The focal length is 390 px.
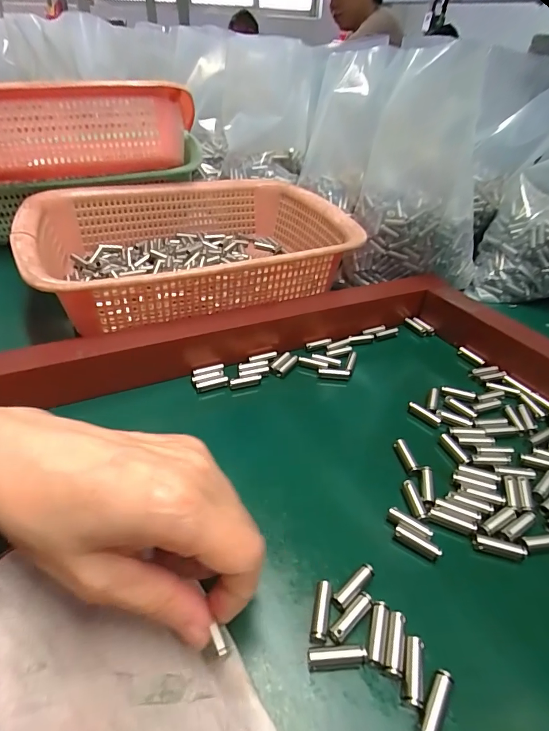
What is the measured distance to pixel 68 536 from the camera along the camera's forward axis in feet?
0.452

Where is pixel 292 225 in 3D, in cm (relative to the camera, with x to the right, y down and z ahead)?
(2.1, -17.0, 47.9)

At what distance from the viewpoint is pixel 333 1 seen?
111.4 cm

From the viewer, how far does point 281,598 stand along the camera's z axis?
196mm

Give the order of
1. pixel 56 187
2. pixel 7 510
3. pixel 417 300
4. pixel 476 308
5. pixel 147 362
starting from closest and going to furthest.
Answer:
pixel 7 510
pixel 147 362
pixel 476 308
pixel 417 300
pixel 56 187

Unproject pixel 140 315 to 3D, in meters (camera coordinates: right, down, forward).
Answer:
(-0.107, -0.040, 0.317)

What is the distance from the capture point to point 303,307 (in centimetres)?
33.2

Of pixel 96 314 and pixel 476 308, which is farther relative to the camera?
pixel 476 308

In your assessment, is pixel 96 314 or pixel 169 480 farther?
pixel 96 314

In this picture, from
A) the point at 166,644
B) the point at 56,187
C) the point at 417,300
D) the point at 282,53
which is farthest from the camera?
the point at 282,53

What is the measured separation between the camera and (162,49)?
2.016 ft

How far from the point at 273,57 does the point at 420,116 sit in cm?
22.8

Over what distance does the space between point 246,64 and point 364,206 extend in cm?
29.8

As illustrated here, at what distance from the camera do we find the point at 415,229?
36.8cm

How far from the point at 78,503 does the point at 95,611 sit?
82mm

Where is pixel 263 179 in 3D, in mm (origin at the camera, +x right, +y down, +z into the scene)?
(-13, -233, 495)

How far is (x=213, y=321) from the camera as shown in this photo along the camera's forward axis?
0.305 metres

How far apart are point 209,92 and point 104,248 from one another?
1.170 ft

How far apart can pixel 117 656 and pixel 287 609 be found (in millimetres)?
78

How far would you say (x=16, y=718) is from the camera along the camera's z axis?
0.149 meters

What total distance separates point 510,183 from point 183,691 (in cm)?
50.6

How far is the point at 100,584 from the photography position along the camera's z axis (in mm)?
144

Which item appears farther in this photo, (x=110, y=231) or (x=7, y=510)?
(x=110, y=231)
